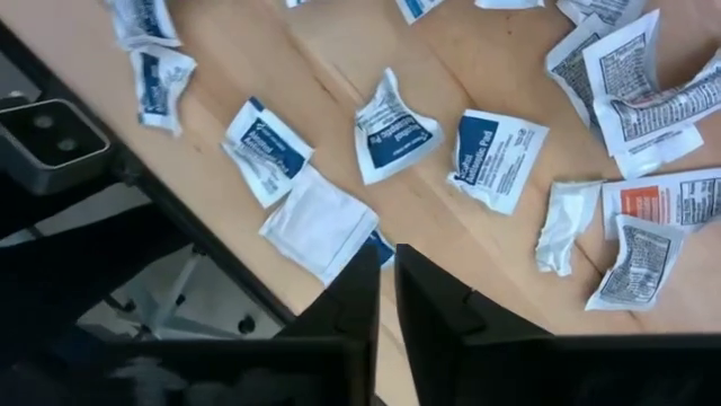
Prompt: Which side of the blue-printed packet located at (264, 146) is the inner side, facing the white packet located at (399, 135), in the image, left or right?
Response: Right.

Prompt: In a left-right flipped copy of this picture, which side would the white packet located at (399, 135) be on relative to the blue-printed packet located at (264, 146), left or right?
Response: Left.

